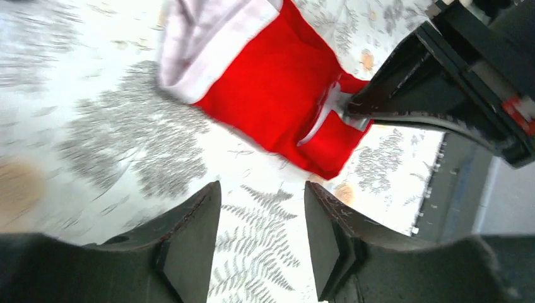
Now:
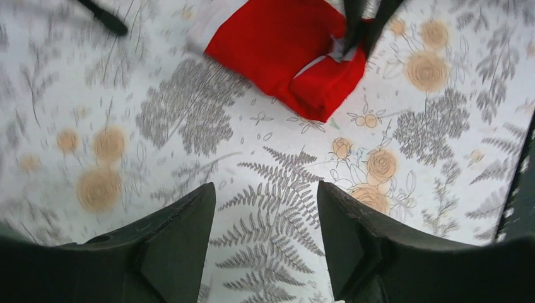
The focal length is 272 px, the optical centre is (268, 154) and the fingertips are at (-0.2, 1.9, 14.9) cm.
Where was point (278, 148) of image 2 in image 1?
[256, 186]
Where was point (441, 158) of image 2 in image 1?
[384, 190]
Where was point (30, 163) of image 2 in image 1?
out of view
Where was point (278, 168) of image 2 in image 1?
[256, 209]
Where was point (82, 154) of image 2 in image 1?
out of view
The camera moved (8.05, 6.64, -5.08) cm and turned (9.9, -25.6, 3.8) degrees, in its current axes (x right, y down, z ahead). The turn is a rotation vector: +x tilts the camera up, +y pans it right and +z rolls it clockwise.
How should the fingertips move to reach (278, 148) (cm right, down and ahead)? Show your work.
Match in image 1: (256, 186)
Lens distortion: small
Without the rotation = (256, 186) rotated by (-9.9, 25.6, -3.8) degrees = (391, 238)
Disparity in x = 391 - 278 = 113 px
Pixels from centre = 391 - 268 = 123 px
Depth = (focal length × move right - pixels from centre × move ahead) / disparity = (272 × 8.05 - 123 × (-5.08)) / 113 = (2189.6 - (-624.84)) / 113 = 2814.44 / 113 = 24.9 cm
Right of the camera = (x - centre x) × depth / focal length = (278 - 268) × 24.9 / 272 = 0.9 cm
Down from the camera = (y - centre y) × depth / focal length = (148 - 154) × 24.9 / 272 = -0.5 cm
Offset = (right, down, depth) - fingertips = (0.9, -0.5, 24.9) - (-0.2, 1.9, 14.9) = (1.1, -2.4, 10.0) cm
Between the fingers? no
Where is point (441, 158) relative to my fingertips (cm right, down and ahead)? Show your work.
Match in image 1: (384, 190)
Lens distortion: small
Without the rotation = (384, 190) rotated by (-9.9, 25.6, -3.8) degrees = (596, 249)
Disparity in x = 596 - 441 = 155 px
Pixels from centre = 596 - 268 = 328 px
Depth = (focal length × move right - pixels from centre × move ahead) / disparity = (272 × 8.05 - 328 × (-5.08)) / 155 = (2189.6 - (-1666.24)) / 155 = 3855.84 / 155 = 24.9 cm
Right of the camera ≈ 16.0 cm
Down from the camera ≈ 0.4 cm
Offset = (right, down, depth) - fingertips = (16.0, 0.4, 24.9) - (-0.2, 1.9, 14.9) = (16.2, -1.5, 10.0) cm
Between the fingers? no
